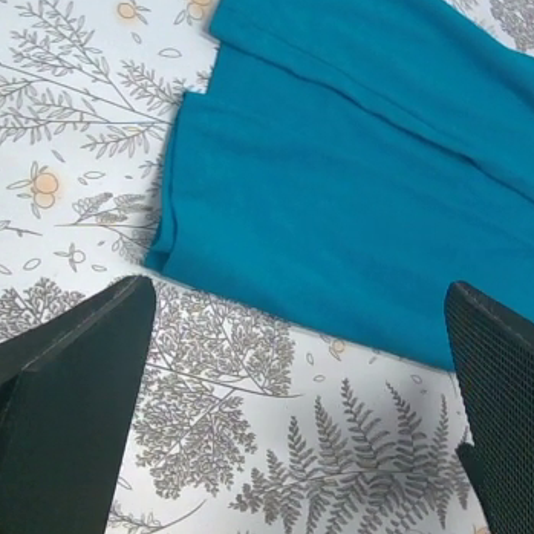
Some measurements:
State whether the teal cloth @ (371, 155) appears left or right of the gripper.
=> right
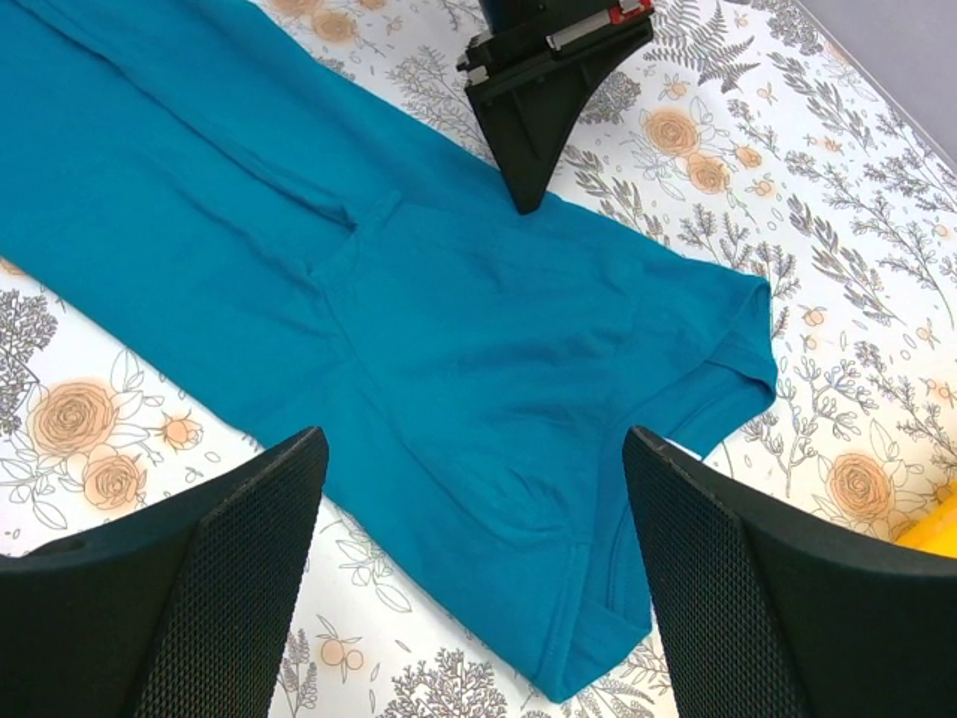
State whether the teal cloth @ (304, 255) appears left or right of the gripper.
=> left
